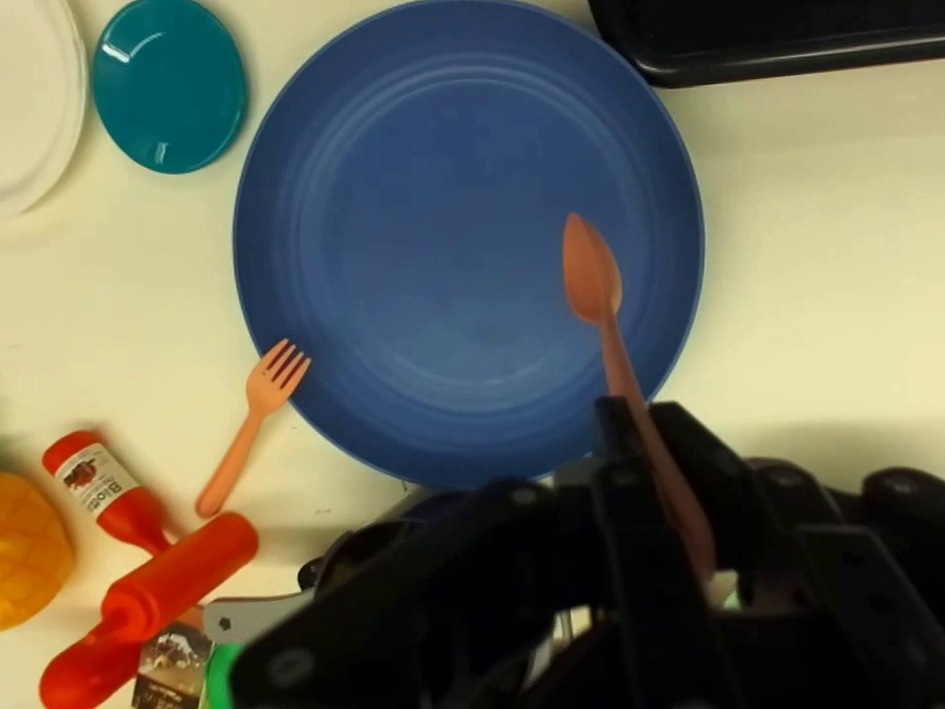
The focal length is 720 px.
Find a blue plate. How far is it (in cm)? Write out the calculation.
Position in the image: (447, 247)
Endpoints: (307, 375), (647, 86)
Size in pixels = sqrt((647 - 307)**2 + (375 - 86)**2) = 446 px
True size ~ 23.6 cm
Distance from the camera = focal length * true size / size in pixels = 720 * 23.6 / 446 = 38.1 cm
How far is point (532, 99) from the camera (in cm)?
37.2
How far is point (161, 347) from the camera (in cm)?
45.2
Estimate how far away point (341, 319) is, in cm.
41.4
